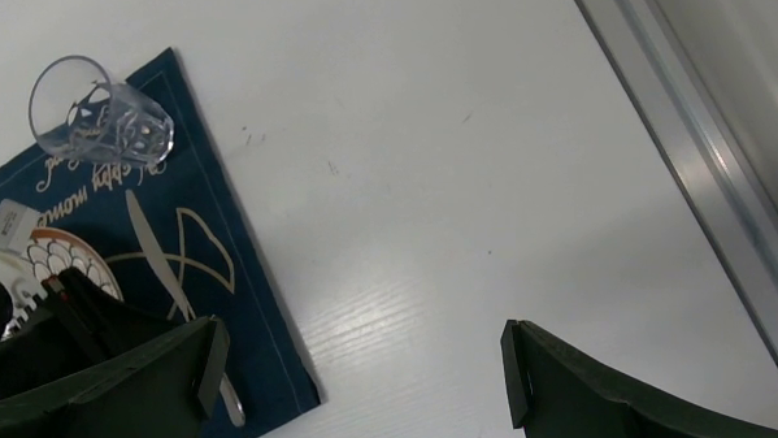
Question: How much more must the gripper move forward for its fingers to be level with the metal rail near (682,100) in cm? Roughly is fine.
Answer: 26

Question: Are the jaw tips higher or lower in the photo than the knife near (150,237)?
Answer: lower

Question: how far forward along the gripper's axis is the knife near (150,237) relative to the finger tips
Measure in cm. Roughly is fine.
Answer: 25

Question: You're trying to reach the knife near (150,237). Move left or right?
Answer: left

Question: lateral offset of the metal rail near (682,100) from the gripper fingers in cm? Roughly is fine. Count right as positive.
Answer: 23

